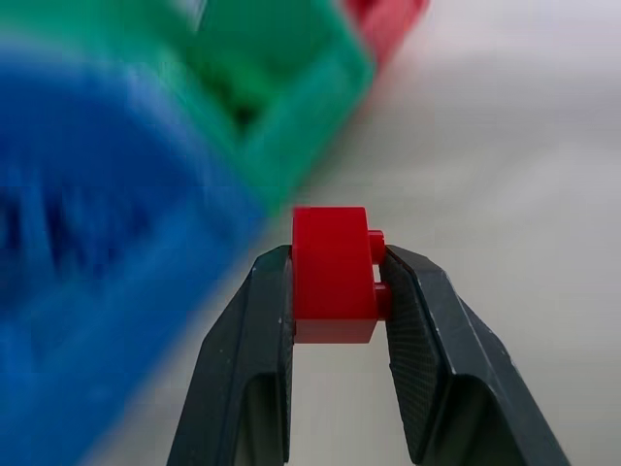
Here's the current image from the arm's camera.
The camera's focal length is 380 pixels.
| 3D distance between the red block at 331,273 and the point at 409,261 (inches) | 0.7 |
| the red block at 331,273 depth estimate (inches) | 3.5 |
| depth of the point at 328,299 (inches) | 3.4 |
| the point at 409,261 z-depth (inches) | 3.2 |
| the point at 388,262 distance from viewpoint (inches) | 3.5 |
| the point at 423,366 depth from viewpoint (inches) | 2.5 |
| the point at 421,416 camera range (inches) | 2.5 |
